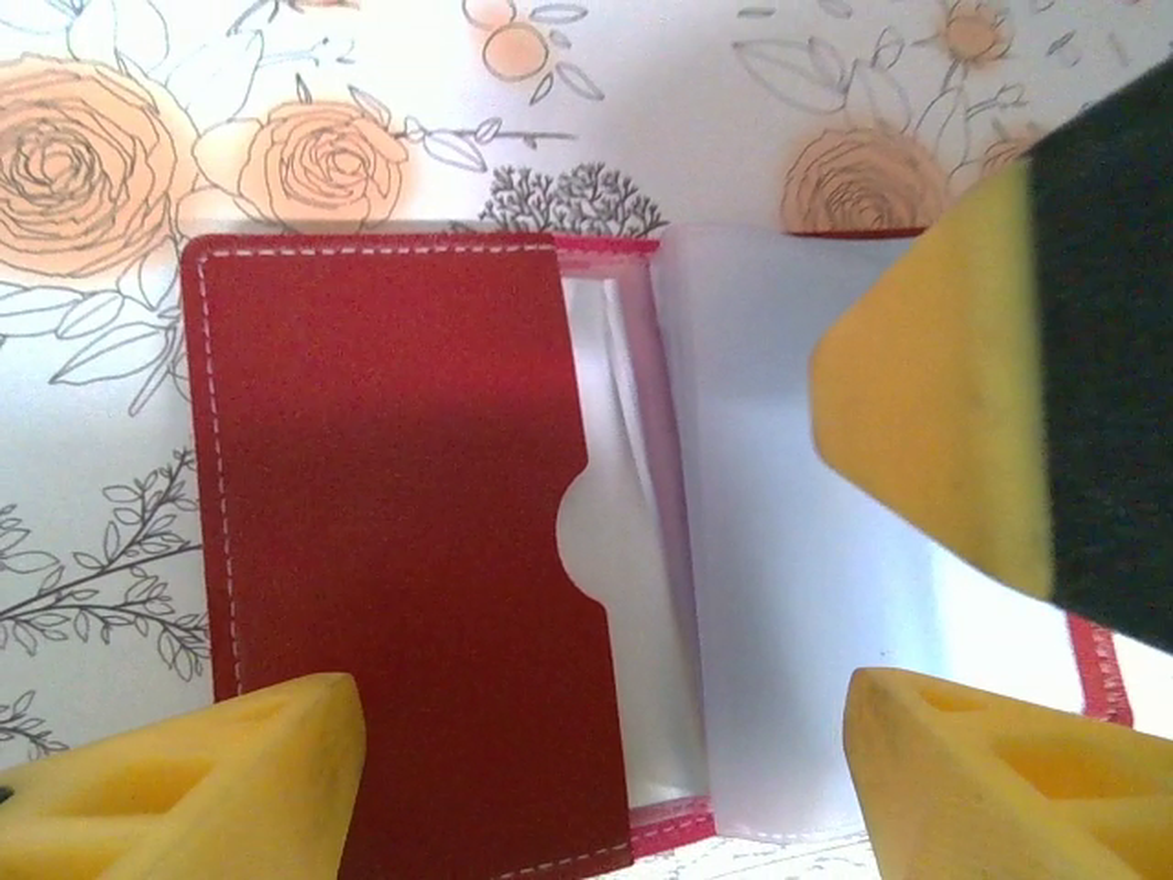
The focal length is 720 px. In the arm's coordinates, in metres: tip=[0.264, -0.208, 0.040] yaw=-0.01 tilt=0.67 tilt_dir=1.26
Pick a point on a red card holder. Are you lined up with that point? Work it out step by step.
Red card holder: pixel (393, 450)
Where the gripper would land, going straight down: (575, 679)
Offset right in the picture ≈ -0.029 m
Offset up in the picture ≈ 0.036 m
Picture right, in the arm's axes = (cos(yaw), sin(yaw)) = (cos(-0.01), sin(-0.01)) = (1.000, -0.010)
Picture up, in the arm's axes = (-sin(yaw), cos(yaw)) = (0.010, 1.000)
Move = offset right × picture right + offset up × picture up = -0.029 × (1.000, -0.010) + 0.036 × (0.010, 1.000) = (-0.029, 0.036) m
Target = tip + move = (0.264, -0.208) + (-0.029, 0.036) = (0.235, -0.172) m
Distance to move = √((-0.029)² + 0.036²) = 0.046 m
Lined up (within 0.02 m)? 0.046 ≥ 0.02, so no
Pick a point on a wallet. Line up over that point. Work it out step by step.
Wallet: pixel (519, 490)
Where the gripper would land, going straight down: (575, 679)
Offset right in the picture ≈ -0.009 m
Offset up in the picture ≈ 0.030 m
Picture right, in the arm's axes = (cos(yaw), sin(yaw)) = (cos(-0.01), sin(-0.01)) = (1.000, -0.010)
Picture up, in the arm's axes = (-sin(yaw), cos(yaw)) = (0.010, 1.000)
Move = offset right × picture right + offset up × picture up = -0.009 × (1.000, -0.010) + 0.030 × (0.010, 1.000) = (-0.009, 0.030) m
Target = tip + move = (0.264, -0.208) + (-0.009, 0.030) = (0.255, -0.178) m
Distance to move = √((-0.009)² + 0.030²) = 0.031 m
Already lined up (within 0.02 m)? 0.031 ≥ 0.02, so no
